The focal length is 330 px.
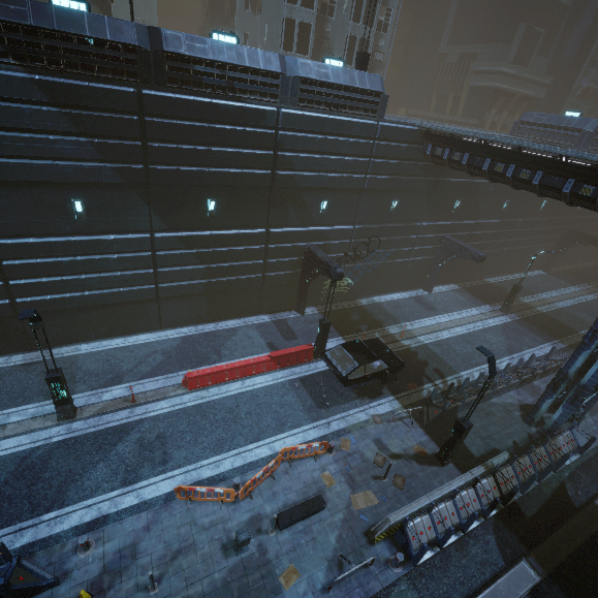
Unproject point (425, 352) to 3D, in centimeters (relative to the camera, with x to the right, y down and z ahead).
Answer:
(789, 335, 2075)

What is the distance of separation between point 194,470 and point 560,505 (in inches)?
612

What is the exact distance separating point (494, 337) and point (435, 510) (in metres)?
15.3

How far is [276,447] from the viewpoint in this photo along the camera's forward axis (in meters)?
13.9

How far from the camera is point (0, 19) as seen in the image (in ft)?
34.9

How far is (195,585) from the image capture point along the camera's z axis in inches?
386

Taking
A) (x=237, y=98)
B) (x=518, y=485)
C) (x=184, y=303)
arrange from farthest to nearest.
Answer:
(x=184, y=303) → (x=237, y=98) → (x=518, y=485)

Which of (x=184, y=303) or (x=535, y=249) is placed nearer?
(x=184, y=303)

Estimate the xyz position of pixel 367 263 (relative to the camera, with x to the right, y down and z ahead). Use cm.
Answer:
(486, -251, 2352)

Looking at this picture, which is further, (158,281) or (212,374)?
(158,281)

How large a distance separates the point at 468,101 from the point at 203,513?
49.5 meters

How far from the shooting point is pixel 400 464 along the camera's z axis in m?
14.0

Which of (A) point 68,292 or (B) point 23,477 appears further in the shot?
(A) point 68,292

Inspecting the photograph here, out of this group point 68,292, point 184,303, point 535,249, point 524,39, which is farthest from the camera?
point 524,39

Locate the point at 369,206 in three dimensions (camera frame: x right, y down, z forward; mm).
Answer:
(4499, -5960, 21078)

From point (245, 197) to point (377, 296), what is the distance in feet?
44.5

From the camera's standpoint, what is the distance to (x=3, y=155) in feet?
39.6

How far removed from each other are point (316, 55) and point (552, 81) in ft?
105

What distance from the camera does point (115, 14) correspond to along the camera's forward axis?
983 inches

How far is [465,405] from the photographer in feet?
55.2

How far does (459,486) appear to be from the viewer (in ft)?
42.0

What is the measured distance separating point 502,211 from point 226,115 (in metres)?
24.2

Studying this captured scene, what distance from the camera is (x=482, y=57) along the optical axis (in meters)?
38.2
